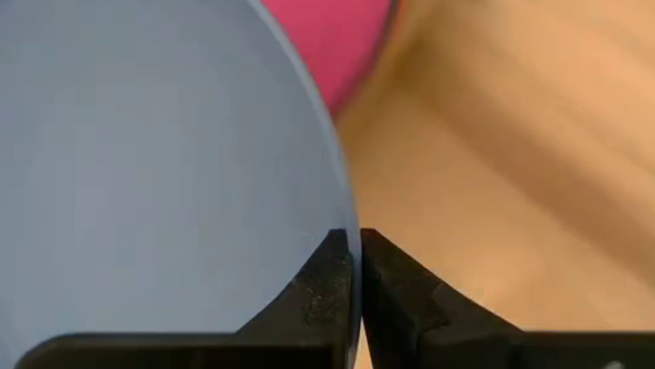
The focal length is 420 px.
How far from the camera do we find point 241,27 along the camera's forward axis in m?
0.11

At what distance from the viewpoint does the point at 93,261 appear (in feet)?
0.50

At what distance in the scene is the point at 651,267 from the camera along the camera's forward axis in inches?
8.17

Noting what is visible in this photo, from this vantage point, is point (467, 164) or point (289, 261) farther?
point (467, 164)

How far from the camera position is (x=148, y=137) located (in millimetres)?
137

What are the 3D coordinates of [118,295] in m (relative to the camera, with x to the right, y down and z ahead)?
(-0.076, 0.040, 0.150)

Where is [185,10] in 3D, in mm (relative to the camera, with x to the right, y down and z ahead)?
(-42, -52, 121)

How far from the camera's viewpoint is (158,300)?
145 mm

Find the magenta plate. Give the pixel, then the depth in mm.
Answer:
(321, 5), 206 mm

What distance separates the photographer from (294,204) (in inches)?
4.66

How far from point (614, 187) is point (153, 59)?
0.22 meters

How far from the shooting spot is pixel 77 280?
155mm

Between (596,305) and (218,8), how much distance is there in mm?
228

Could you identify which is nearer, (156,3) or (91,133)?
(156,3)

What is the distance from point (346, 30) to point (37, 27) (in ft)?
0.41

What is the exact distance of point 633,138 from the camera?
8.30 inches

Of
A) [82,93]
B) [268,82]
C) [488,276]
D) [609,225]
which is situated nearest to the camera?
[268,82]

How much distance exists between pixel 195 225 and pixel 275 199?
33 mm
